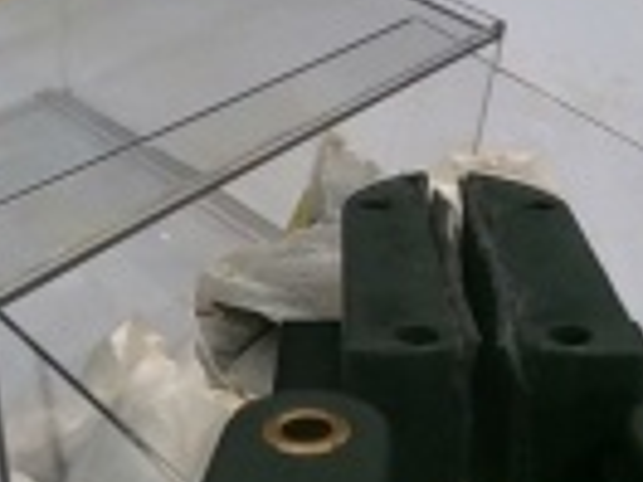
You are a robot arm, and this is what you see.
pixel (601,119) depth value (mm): 452
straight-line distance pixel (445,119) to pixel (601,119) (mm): 208
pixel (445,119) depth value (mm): 265
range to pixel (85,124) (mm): 406
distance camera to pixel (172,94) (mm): 370
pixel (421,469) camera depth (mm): 80
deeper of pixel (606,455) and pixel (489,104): pixel (489,104)
